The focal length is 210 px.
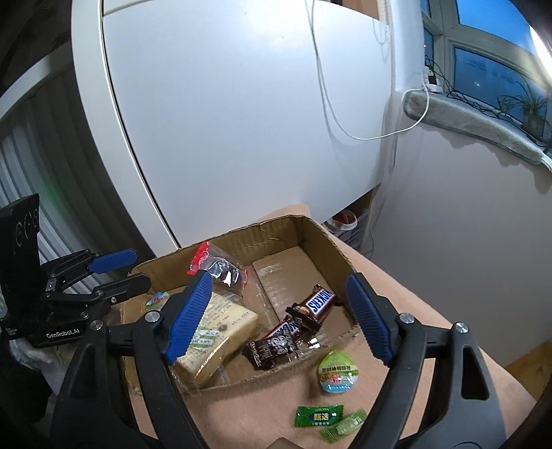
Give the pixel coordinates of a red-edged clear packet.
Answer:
[215, 264]

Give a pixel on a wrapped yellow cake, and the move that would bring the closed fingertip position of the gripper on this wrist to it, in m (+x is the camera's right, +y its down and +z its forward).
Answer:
(221, 328), offset (-0.054, 0.067, 0.048)

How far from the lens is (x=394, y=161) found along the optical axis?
0.57 meters

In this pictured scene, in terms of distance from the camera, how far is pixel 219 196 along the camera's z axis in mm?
324

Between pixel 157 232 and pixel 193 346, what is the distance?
18.6cm

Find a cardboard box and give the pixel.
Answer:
[331, 238]

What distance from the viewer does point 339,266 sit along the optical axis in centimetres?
22.7

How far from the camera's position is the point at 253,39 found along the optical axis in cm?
21.7

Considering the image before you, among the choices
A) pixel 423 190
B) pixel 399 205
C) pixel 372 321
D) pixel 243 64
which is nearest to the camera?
pixel 372 321

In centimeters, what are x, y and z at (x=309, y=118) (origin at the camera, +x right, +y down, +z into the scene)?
(5.8, -18.0, 35.2)

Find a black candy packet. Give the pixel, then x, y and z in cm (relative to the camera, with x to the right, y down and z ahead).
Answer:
(273, 347), at (-0.4, 12.3, 17.7)

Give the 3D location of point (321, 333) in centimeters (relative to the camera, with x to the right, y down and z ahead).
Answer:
(5.0, 12.9, 21.2)

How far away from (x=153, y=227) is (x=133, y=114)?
0.518 ft

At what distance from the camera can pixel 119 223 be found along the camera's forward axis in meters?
0.35

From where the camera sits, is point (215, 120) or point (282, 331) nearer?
point (282, 331)

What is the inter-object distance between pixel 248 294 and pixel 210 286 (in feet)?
0.54

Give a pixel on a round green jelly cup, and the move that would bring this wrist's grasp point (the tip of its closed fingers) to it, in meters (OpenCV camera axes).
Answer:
(336, 371), offset (0.057, 0.113, 0.034)

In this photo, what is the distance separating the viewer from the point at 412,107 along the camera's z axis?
0.42 metres

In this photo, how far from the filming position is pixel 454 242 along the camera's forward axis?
0.48 m

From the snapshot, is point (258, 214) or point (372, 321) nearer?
point (372, 321)

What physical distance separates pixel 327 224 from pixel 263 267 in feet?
1.45

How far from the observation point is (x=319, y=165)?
1.412 feet
